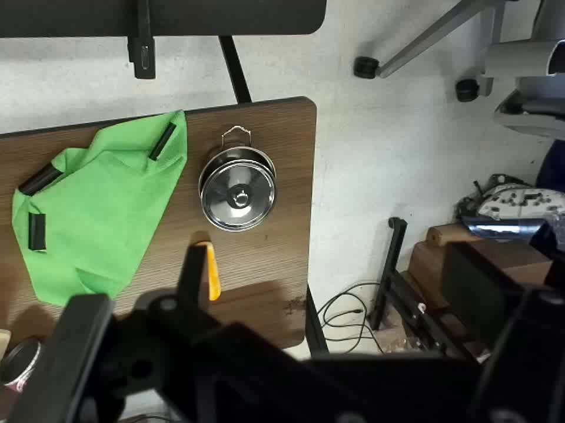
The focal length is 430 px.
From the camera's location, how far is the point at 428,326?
1398mm

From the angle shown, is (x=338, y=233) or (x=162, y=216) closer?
(x=162, y=216)

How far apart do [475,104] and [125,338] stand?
56.44 inches

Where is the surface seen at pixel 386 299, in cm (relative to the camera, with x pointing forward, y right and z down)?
(162.1, 38.1, 32.7)

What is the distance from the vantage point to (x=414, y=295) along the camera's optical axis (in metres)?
1.460

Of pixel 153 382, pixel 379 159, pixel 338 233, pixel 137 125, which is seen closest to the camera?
pixel 153 382

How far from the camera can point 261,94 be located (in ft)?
3.677

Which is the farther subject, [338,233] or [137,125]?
[338,233]

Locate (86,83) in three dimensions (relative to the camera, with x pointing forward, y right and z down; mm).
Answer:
(1012, -471, -309)

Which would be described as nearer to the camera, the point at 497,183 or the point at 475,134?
the point at 475,134

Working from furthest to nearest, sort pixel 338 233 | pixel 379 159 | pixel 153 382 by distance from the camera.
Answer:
pixel 338 233, pixel 379 159, pixel 153 382

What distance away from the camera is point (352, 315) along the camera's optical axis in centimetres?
168.4

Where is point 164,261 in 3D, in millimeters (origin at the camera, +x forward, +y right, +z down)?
(584, -163, 69)

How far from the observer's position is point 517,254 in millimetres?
1450

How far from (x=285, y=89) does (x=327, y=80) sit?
11.8 centimetres

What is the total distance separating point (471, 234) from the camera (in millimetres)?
1505

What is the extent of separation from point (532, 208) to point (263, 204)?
120.4 centimetres

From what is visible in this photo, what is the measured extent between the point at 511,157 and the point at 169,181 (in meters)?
1.346

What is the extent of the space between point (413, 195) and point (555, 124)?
23.98 inches

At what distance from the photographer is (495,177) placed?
60.17 inches

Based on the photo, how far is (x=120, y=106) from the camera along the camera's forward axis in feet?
3.481

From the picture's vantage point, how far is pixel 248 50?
1054mm

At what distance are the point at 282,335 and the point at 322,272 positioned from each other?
0.796 meters
